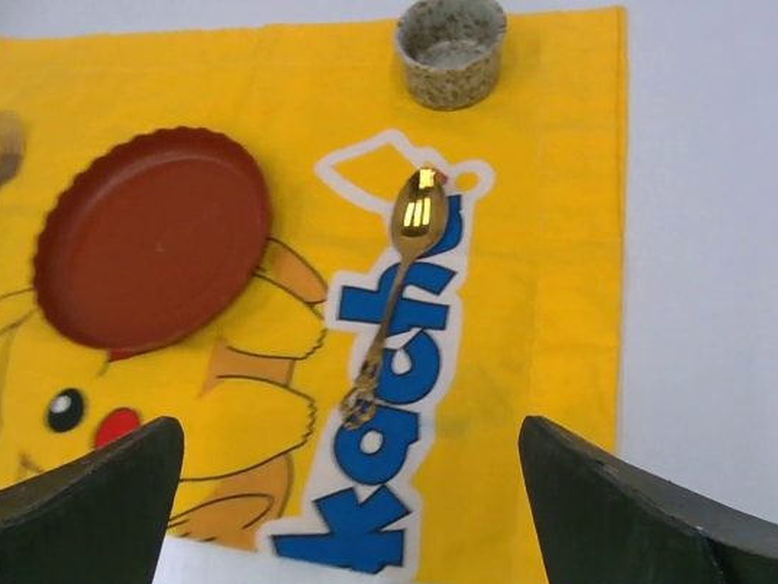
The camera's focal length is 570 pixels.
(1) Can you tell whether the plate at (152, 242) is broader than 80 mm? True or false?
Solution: True
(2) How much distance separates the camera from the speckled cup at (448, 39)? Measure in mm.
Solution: 401 mm from the camera.
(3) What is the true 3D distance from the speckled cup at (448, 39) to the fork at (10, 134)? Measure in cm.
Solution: Approximately 36.7 cm.
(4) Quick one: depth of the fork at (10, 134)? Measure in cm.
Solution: I'd say 47.4 cm.
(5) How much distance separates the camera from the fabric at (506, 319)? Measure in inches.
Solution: That's 12.6 in.
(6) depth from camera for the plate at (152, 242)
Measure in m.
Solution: Estimated at 0.394 m.
